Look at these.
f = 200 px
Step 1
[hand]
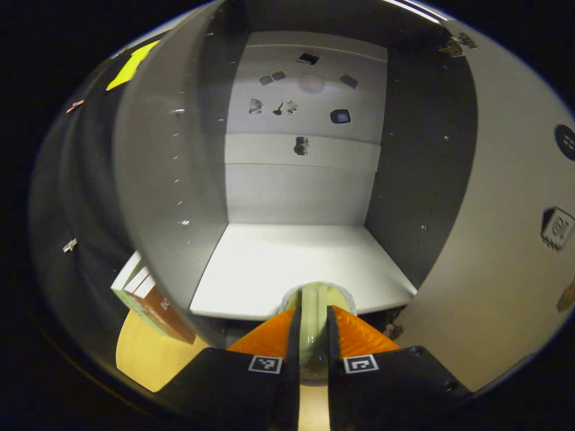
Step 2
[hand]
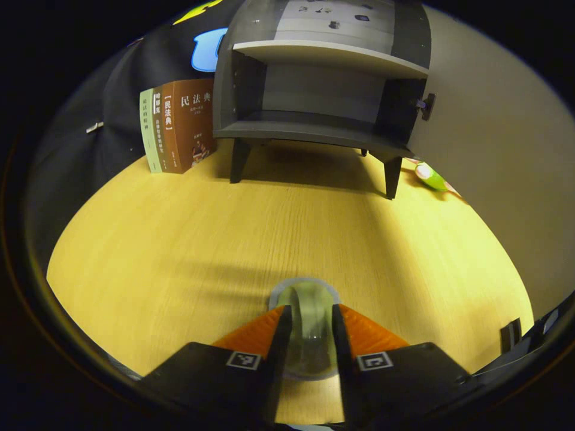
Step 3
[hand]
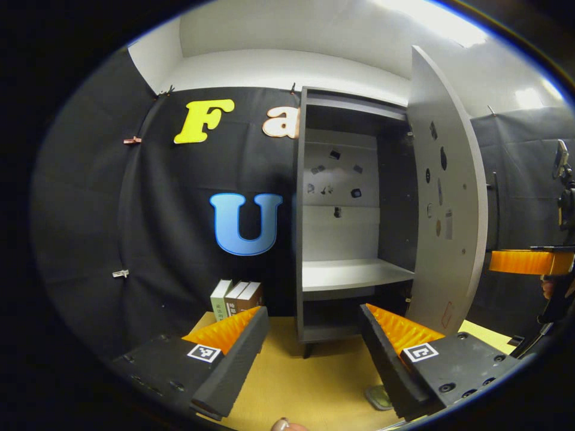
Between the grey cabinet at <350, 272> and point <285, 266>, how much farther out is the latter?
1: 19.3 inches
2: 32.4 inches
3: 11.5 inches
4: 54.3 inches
3: 11.5 inches
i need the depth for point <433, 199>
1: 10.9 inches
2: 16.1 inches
2: 16.1 inches
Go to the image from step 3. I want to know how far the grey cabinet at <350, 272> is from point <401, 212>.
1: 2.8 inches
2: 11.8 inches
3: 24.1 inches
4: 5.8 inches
2: 11.8 inches
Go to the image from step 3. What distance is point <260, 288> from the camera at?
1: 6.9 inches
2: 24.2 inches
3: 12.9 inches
2: 24.2 inches
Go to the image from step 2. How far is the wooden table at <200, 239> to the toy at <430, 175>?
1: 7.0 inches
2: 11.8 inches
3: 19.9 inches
3: 19.9 inches
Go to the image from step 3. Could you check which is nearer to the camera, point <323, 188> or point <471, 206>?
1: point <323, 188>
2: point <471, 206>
2: point <471, 206>
